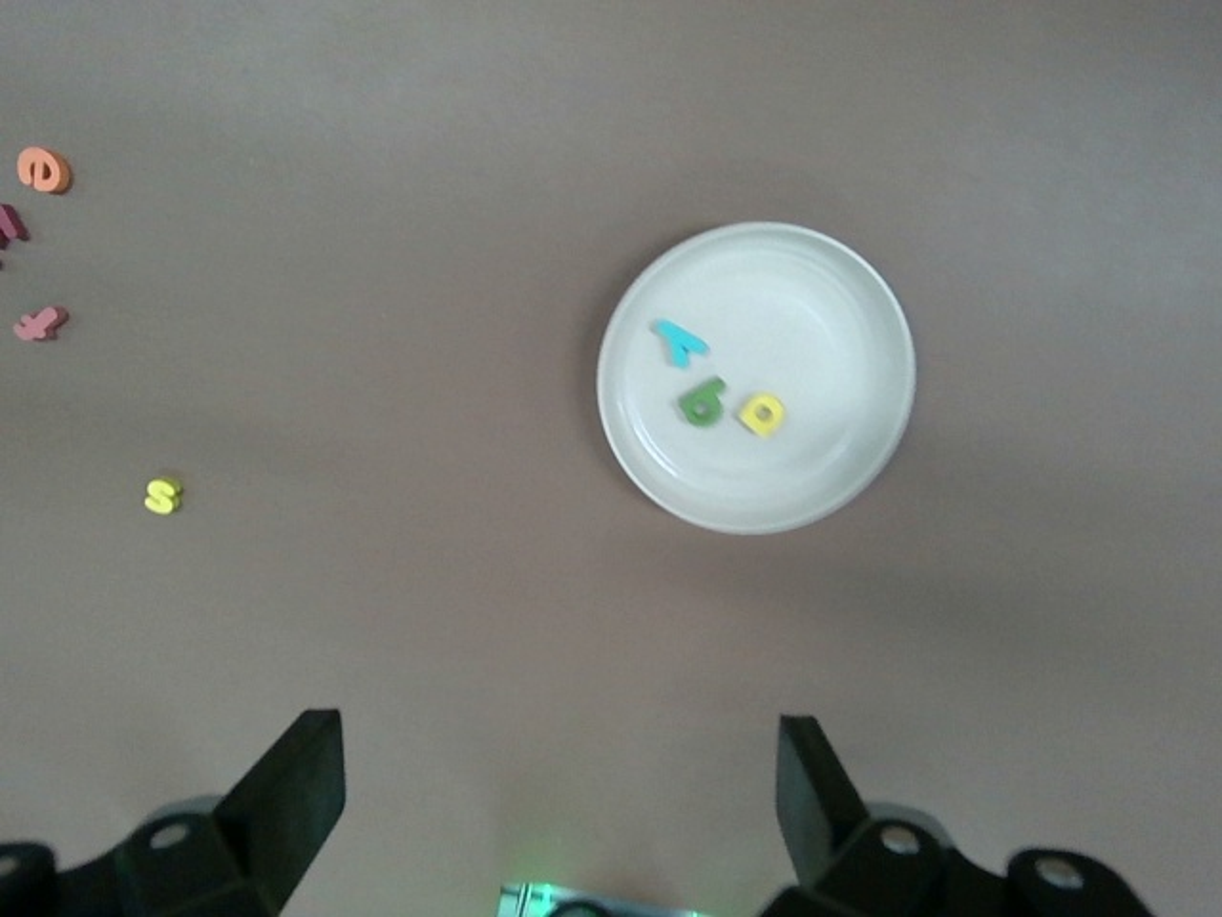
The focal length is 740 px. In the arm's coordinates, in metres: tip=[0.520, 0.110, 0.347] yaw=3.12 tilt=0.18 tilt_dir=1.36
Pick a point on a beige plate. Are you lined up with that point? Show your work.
Beige plate: pixel (841, 287)
Spot straight below the gripper: (610, 408)
Error right in the picture ~ 0.144 m
Error up in the picture ~ 0.074 m
Picture right, in the arm's axes = (cos(yaw), sin(yaw)) = (cos(3.12), sin(3.12)) = (-1.000, 0.022)
Picture up, in the arm's axes = (-sin(yaw), cos(yaw)) = (-0.022, -1.000)
Move = error right * picture right + error up * picture up = 0.144 * (-1.000, 0.022) + 0.074 * (-0.022, -1.000) = (-0.146, -0.071) m
New position = tip + move = (0.520, 0.110) + (-0.146, -0.071) = (0.374, 0.039) m
Length of the move = sqrt((-0.146)**2 + (-0.071)**2) = 0.162 m
Lined up (within 0.02 m)? 0.162 >= 0.02, so no
